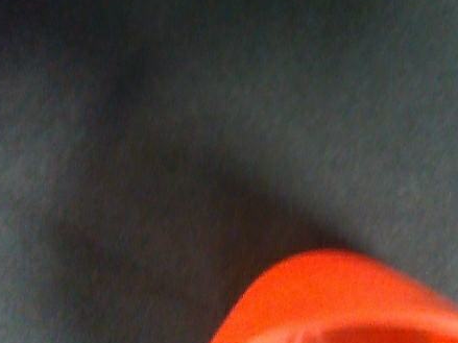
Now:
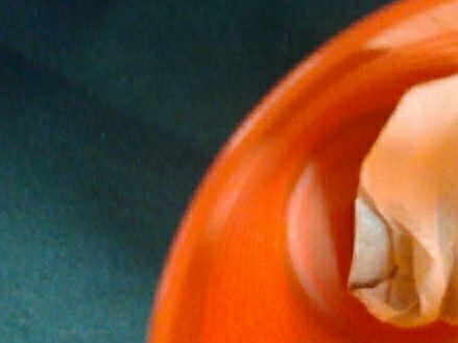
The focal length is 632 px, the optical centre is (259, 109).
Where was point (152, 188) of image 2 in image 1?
[132, 315]
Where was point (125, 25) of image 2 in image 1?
[116, 184]
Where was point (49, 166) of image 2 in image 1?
[51, 295]
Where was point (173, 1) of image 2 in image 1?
[155, 166]
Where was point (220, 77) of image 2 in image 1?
[190, 228]
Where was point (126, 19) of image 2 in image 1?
[117, 179]
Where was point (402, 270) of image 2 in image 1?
out of view
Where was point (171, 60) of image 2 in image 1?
[151, 214]
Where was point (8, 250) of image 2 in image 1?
out of view
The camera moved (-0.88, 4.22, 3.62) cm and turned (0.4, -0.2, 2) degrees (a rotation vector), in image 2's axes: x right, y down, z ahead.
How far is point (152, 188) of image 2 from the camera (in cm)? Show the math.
Match in image 1: (132, 315)
Lens distortion: small
Without the rotation = (132, 315) rotated by (-0.4, 0.2, -2) degrees = (141, 324)
Parallax in y = 324 - 188 = 136 px
Pixels from centre = 324 - 109 = 215 px
Depth = (focal length * move down - pixels from centre * move ahead) / parallax = (632 * 4.22 - 215 * 3.62) / 136 = (2667.04 - 778.3) / 136 = 1888.74 / 136 = 13.9 cm
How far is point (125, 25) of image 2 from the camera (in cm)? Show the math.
Match in image 1: (116, 184)
Lens distortion: small
Without the rotation = (116, 184) rotated by (-0.4, 0.2, -2) degrees = (121, 193)
Parallax in y = 193 - 25 = 168 px
Pixels from centre = 193 - 109 = 84 px
Depth = (focal length * move down - pixels from centre * move ahead) / parallax = (632 * 4.22 - 84 * 3.62) / 168 = (2667.04 - 304.08) / 168 = 2362.96 / 168 = 14.1 cm
